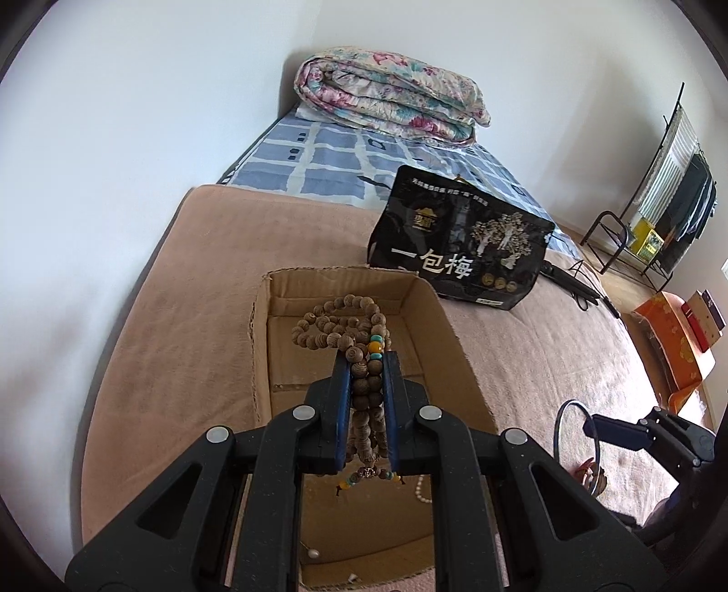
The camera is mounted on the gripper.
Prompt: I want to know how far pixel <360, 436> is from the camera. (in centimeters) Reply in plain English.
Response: It's about 10.2 centimetres away.

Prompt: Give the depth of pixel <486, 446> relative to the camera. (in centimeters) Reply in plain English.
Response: It's about 6.8 centimetres away.

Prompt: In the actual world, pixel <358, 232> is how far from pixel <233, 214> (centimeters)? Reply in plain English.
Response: About 19.1 centimetres apart.

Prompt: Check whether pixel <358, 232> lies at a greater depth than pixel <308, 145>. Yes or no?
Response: no

